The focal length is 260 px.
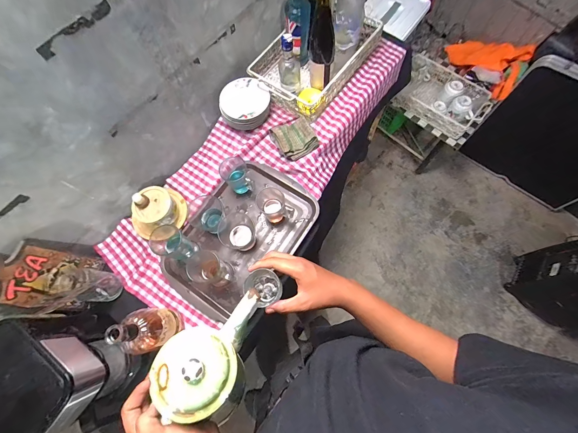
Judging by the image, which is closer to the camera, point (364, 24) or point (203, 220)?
point (203, 220)

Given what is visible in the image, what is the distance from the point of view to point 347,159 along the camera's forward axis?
1.461 meters

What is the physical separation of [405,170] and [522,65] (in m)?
0.673

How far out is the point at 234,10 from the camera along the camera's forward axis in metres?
0.689

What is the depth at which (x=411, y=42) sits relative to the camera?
4.227 feet

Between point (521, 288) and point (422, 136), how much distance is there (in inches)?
37.16

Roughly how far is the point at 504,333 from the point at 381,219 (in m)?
0.818

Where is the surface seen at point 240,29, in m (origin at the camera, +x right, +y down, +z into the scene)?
(-0.136, -0.527, 0.738)

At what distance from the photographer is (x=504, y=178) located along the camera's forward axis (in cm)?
161.0

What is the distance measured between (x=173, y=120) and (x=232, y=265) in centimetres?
43.7

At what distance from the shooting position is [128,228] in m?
0.763

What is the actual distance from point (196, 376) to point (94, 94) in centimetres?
57.1

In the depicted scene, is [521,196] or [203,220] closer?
[203,220]

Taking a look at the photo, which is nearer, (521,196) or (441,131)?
(441,131)

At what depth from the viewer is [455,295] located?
1.374m

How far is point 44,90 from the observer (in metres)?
0.467

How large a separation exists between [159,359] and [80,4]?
575 millimetres

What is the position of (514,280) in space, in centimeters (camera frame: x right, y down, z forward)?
(120.1, 34.3, 139.6)

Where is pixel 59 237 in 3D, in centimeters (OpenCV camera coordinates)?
(-57.3, 5.2, 65.5)

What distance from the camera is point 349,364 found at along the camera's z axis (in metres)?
0.332

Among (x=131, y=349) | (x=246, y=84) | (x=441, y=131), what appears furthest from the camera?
(x=441, y=131)

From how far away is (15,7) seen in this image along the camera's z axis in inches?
15.17

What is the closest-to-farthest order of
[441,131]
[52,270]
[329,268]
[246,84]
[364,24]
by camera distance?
[52,270] < [246,84] < [364,24] < [441,131] < [329,268]
